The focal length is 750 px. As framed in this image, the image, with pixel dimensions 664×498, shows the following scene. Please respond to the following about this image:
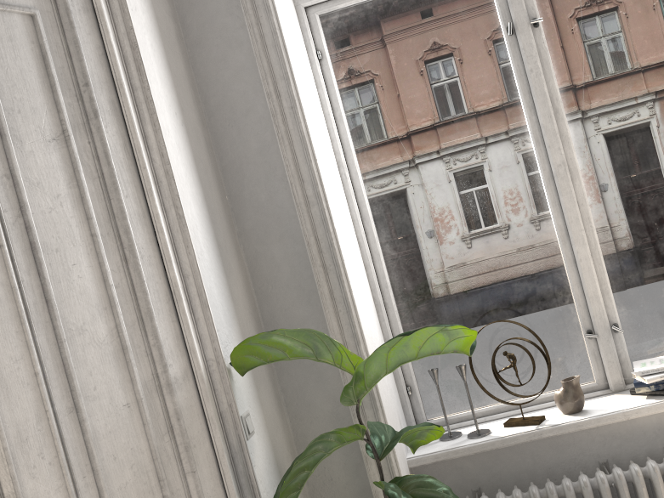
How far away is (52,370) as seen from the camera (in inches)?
70.4

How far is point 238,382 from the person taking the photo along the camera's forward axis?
2.42 metres

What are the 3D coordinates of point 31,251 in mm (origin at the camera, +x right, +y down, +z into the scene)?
(-709, 5, 1815)

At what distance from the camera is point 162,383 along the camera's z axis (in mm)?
2036

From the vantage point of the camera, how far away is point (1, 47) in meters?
1.87

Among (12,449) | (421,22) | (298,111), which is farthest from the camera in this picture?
(421,22)

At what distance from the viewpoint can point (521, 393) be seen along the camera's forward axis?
317 centimetres

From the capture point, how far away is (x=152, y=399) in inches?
79.0

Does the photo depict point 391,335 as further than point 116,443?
Yes

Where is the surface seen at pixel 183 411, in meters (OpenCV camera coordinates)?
(-0.40, 0.44, 2.06)

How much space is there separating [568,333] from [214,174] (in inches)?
62.6

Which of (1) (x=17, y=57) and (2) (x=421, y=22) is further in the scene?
(2) (x=421, y=22)

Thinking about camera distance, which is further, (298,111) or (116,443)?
(298,111)

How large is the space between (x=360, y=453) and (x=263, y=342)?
0.77 m

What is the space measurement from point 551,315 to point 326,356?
125 cm

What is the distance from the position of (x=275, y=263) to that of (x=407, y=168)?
0.78 m

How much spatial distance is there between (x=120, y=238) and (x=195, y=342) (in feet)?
1.18

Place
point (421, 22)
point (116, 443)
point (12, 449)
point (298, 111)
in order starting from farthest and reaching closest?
point (421, 22) > point (298, 111) > point (116, 443) > point (12, 449)

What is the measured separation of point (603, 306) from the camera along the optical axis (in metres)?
3.05

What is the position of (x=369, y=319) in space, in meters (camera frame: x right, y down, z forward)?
(0.15, 0.28, 2.96)

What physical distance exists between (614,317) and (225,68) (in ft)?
6.04

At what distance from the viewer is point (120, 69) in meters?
2.12

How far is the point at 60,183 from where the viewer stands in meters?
1.93
